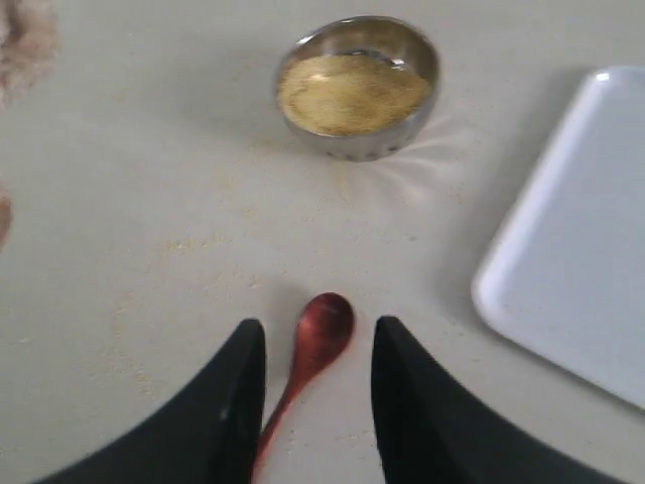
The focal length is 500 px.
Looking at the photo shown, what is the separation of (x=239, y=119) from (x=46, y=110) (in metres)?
0.262

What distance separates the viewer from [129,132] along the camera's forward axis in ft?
1.784

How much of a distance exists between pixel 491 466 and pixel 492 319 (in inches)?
11.65

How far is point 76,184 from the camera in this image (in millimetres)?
521

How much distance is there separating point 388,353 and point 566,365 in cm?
26.7

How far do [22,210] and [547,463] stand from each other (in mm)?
569

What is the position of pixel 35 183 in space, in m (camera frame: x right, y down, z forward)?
(-0.305, -0.041, 0.537)

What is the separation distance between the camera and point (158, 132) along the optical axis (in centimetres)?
53.2

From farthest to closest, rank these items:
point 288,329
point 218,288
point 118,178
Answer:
point 118,178, point 218,288, point 288,329

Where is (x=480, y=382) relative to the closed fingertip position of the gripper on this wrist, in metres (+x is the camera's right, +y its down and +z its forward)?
(0.105, 0.074, 0.206)

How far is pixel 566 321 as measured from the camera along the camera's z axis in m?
0.332

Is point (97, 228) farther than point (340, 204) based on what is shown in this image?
Yes

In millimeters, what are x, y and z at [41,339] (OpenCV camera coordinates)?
(-239, 101, 430)

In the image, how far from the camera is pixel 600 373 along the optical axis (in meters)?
0.310

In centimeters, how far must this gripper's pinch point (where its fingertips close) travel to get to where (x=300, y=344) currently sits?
24.4

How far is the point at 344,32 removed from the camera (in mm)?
442

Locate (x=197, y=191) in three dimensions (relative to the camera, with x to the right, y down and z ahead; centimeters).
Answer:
(-11.8, -2.8, 47.6)

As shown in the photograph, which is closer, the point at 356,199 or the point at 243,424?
the point at 243,424

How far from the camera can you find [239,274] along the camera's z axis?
1.361ft

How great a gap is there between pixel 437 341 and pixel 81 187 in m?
0.389

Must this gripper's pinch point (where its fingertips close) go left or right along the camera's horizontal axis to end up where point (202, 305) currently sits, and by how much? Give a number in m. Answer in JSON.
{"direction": "left", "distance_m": 0.097}

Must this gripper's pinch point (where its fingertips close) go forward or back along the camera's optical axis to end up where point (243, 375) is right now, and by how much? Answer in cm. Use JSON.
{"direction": "back", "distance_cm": 3.1}

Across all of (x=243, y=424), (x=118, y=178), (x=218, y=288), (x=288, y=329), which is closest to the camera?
(x=243, y=424)

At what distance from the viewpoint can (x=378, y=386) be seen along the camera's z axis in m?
0.109

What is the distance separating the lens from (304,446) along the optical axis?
333 mm

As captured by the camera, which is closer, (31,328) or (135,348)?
(135,348)

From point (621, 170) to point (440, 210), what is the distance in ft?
0.446
